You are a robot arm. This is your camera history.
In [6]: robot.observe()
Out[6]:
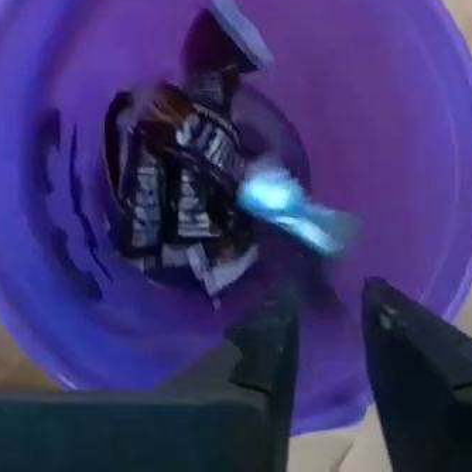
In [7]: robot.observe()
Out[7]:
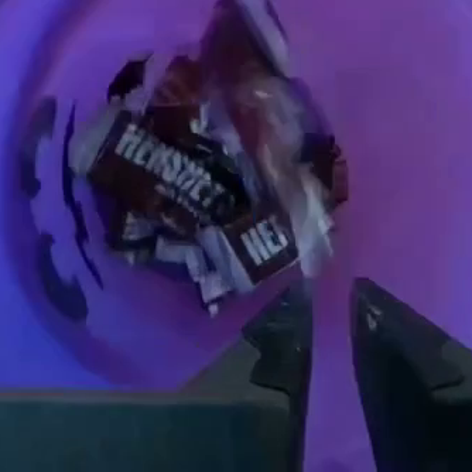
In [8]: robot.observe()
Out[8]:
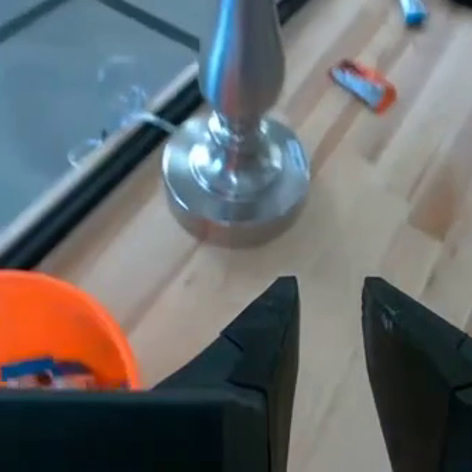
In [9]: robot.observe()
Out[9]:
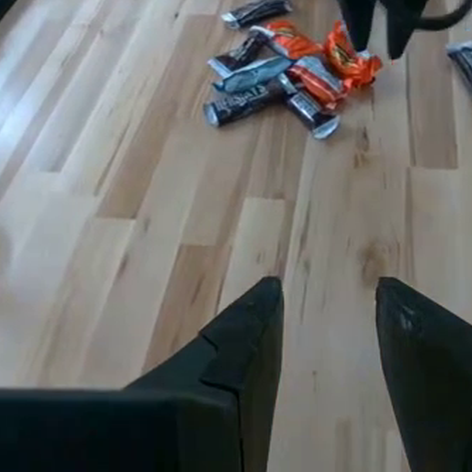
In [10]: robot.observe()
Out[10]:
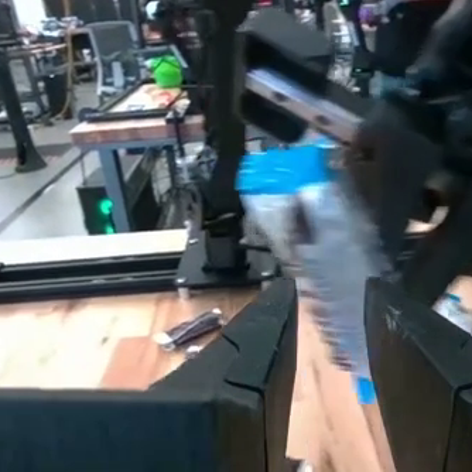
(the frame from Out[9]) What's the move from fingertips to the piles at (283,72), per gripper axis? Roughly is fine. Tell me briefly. Move the gripper 21 millimetres to the left, 39 millimetres up and 377 millimetres forward.
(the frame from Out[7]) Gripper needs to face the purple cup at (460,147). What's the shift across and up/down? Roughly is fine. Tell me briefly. 38 millimetres to the right and 30 millimetres up, roughly.
